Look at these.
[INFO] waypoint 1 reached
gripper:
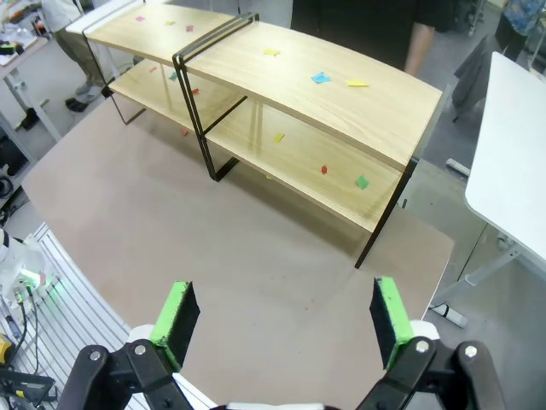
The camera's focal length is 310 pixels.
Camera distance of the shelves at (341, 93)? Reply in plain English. Its depth is about 41.5 cm.
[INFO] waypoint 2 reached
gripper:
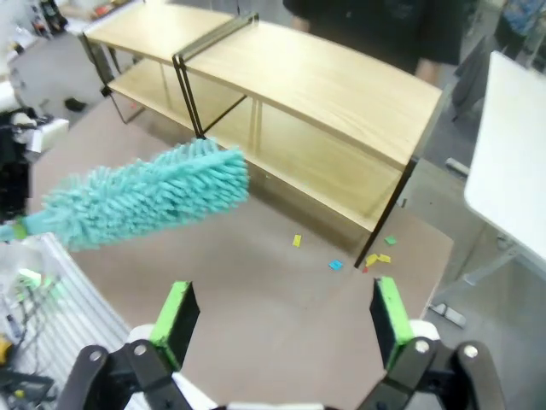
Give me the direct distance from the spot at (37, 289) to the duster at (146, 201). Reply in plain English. About 74.0 cm, straight-line.
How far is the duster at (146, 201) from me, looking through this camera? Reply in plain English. About 36.6 cm from the camera.
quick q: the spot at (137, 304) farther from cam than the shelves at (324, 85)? Yep.
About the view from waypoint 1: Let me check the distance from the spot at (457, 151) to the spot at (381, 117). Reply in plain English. It comes to 193.5 cm.
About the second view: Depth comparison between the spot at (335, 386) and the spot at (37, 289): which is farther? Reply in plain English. The spot at (37, 289) is farther.
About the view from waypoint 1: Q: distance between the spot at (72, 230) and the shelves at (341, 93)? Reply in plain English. It comes to 73.4 cm.
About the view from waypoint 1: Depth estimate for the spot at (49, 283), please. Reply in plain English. About 76.4 cm from the camera.
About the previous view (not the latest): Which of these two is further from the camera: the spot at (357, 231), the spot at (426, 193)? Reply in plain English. The spot at (426, 193) is more distant.
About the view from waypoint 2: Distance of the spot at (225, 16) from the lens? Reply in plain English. Estimated at 56.0 cm.
